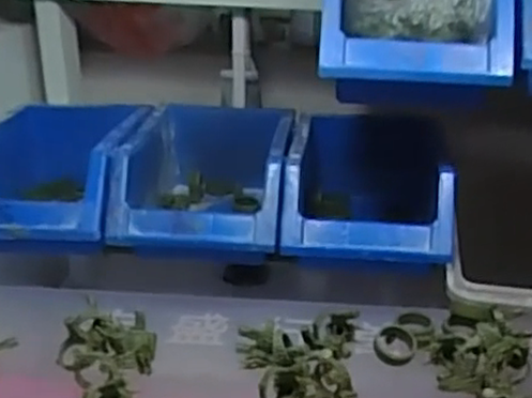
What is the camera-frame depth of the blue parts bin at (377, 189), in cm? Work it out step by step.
Opposite edges: (282, 190), (455, 189)
Real size across the view ≈ 13.6 cm
Size in the image = √((455 - 282)² + (190 - 189)²) = 173 px
Focal length ≈ 750 px
Depth = focal length · real size / size in the image = 750 · 13.6 / 173 = 59.0 cm
